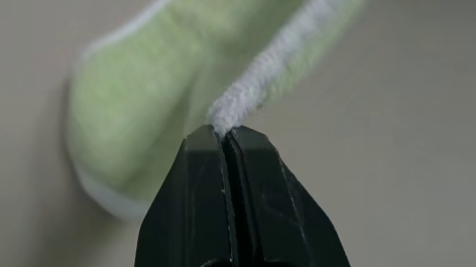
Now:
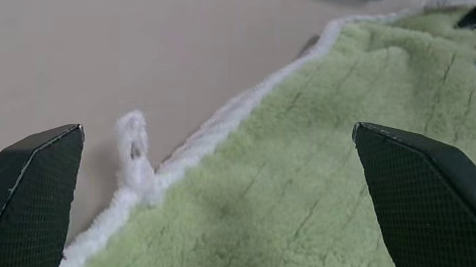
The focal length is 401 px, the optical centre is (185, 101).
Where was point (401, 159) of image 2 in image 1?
on the gripper
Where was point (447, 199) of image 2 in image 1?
on the gripper
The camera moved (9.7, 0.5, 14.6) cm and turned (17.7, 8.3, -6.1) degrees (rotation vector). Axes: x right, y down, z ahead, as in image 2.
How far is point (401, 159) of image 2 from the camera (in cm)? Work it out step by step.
In image 1: it moves with the camera, so can't triangulate
Depth: about 8.1 cm
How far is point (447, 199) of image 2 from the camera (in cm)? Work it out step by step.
In image 1: it moves with the camera, so can't triangulate
Depth: about 6.6 cm
